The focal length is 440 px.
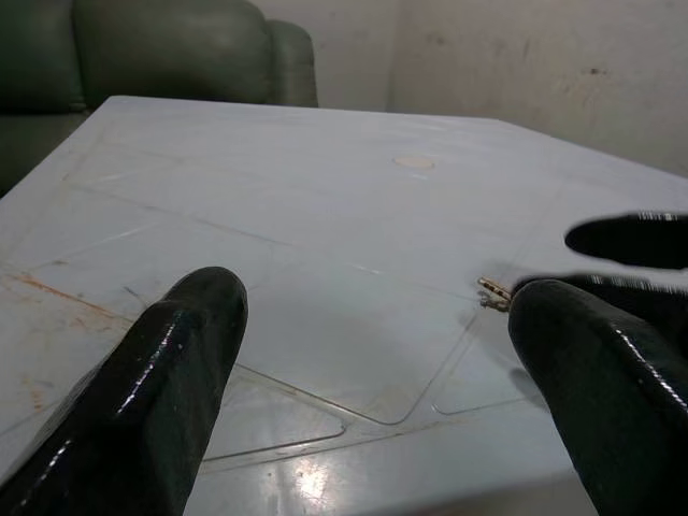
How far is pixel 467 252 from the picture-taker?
31.3cm

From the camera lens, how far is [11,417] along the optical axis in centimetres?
15.5

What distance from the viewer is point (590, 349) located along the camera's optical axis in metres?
0.074

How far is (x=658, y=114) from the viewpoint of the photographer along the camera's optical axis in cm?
82.2

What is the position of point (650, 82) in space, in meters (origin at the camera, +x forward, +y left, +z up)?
(0.830, -0.571, 0.331)

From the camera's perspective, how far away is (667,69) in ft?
2.651

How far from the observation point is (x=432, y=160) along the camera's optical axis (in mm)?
547

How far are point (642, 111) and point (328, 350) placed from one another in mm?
917

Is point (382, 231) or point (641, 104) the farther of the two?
point (641, 104)

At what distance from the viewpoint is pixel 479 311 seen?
0.245 meters

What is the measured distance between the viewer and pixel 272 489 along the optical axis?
14.0cm

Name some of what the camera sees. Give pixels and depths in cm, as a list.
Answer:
- keys [495, 291]: 26.2 cm

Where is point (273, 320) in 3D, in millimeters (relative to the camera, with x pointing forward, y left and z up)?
(221, 38, -32)

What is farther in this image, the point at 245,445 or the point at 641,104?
the point at 641,104

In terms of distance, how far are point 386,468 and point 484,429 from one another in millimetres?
44

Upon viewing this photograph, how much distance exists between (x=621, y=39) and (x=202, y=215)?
3.058 feet

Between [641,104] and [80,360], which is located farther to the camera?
[641,104]

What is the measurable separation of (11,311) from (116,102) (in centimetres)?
58.4
